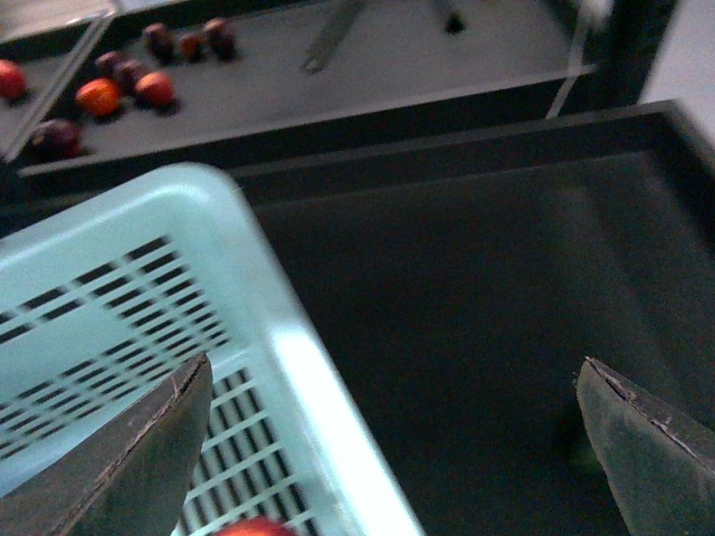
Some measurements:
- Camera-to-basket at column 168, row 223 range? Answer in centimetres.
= 24.4
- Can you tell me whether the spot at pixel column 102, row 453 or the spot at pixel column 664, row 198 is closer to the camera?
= spot at pixel column 102, row 453
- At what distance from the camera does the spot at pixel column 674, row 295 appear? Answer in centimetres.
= 53.1
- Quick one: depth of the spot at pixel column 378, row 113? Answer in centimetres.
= 74.3
